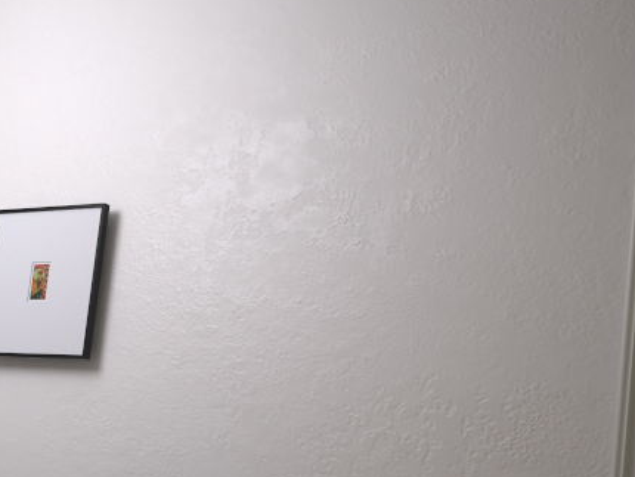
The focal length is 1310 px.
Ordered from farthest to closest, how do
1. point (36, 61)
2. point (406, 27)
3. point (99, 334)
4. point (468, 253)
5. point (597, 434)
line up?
point (36, 61), point (99, 334), point (406, 27), point (468, 253), point (597, 434)

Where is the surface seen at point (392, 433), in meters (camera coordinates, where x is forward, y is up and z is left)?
(3.96, -0.59, -0.23)

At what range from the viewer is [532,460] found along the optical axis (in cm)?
370

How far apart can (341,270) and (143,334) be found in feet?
2.70

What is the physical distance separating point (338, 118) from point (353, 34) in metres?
0.28

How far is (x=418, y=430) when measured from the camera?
3917mm

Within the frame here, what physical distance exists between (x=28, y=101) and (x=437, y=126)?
186 centimetres

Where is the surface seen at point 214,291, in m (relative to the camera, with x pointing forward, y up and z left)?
(4.46, -0.18, 0.35)

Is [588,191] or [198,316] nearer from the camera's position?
[588,191]

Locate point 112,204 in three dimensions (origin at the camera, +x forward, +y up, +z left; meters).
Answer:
(4.81, 0.13, 0.75)

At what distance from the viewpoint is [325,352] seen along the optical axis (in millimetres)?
4160

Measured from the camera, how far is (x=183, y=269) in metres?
4.56

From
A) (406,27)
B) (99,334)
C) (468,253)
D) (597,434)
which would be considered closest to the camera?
(597,434)

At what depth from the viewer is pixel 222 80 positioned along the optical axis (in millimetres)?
4666

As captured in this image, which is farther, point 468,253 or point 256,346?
point 256,346

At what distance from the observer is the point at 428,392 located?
12.9 feet

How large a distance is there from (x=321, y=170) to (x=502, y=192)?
0.66 metres

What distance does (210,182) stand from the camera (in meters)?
4.59

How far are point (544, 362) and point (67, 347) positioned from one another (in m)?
1.81

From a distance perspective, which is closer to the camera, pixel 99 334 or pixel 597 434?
pixel 597 434

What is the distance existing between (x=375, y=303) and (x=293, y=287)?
0.32m

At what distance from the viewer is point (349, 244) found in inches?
166

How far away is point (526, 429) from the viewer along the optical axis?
12.3 feet
